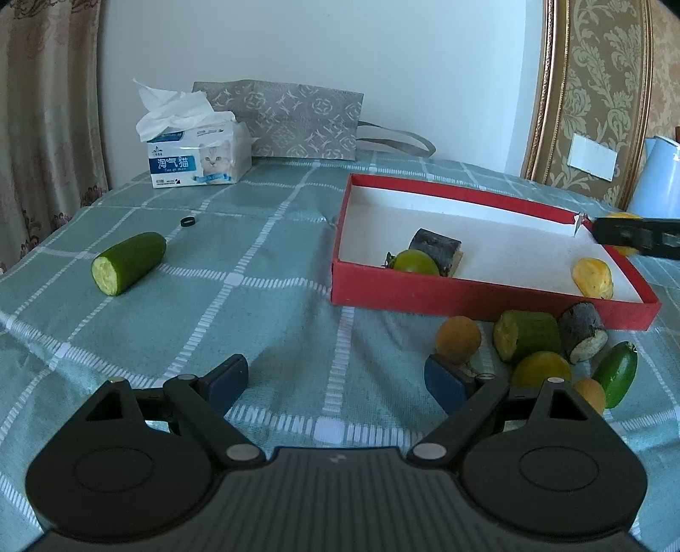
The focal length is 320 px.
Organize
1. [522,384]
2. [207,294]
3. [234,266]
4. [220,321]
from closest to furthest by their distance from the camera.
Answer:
[522,384] → [220,321] → [207,294] → [234,266]

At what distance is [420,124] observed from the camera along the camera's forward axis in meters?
0.726

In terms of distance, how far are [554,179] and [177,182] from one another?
84.5 cm

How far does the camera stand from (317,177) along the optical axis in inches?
17.08

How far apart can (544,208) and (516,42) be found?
0.605m

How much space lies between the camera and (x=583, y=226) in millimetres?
329

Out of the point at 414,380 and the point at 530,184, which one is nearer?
the point at 414,380

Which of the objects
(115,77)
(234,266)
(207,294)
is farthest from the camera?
(115,77)

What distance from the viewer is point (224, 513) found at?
4.1 centimetres

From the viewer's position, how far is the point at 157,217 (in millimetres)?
310

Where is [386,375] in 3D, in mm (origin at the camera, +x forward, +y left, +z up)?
(168, -27, -51)

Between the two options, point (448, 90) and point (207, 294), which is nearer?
point (207, 294)

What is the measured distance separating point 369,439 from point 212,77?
916mm

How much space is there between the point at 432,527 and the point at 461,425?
35mm

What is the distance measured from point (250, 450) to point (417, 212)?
1.077ft

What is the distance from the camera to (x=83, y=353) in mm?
152

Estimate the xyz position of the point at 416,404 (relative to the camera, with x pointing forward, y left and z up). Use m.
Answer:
(0.153, -0.041, -0.063)

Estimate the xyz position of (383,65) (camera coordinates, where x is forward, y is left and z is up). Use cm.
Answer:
(64.9, -11.4, 53.9)

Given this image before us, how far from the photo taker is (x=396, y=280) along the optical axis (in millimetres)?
195

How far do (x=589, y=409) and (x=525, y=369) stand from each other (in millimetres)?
85

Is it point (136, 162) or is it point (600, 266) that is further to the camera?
point (136, 162)

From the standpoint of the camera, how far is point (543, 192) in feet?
1.743

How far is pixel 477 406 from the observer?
3.07 inches
